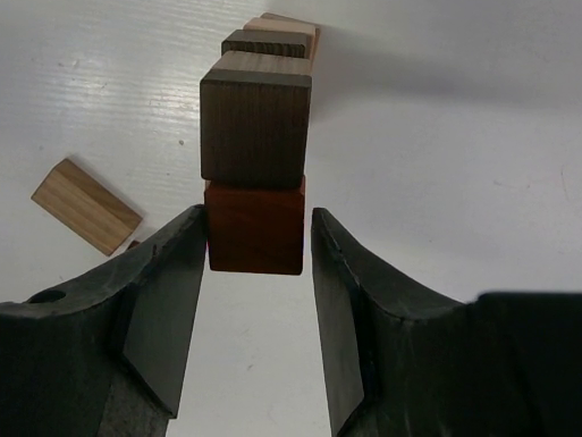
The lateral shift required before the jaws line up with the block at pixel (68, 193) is 11.7 centimetres left.
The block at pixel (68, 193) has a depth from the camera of 26.4 centimetres.
